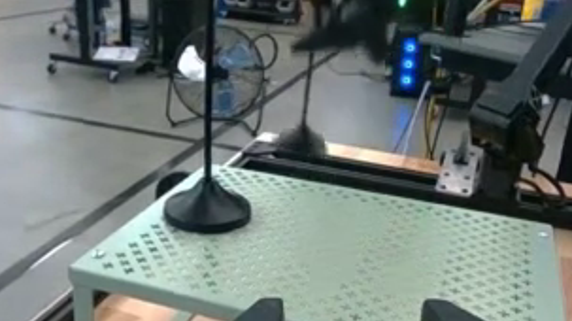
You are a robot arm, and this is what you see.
Is the spot at pixel (119, 187) nearer the camera than the spot at pixel (63, 316), or is it the reverse? Tell me briefly.
The spot at pixel (63, 316) is nearer.

Estimate depth: the spot at pixel (110, 0). Measure in centimetres. Tell me briefly.
Roughly 451 centimeters from the viewpoint.

Figure out whether the spot at pixel (408, 206) or the spot at pixel (38, 25) is nearer the camera. Tell me briefly.
Going with the spot at pixel (408, 206).

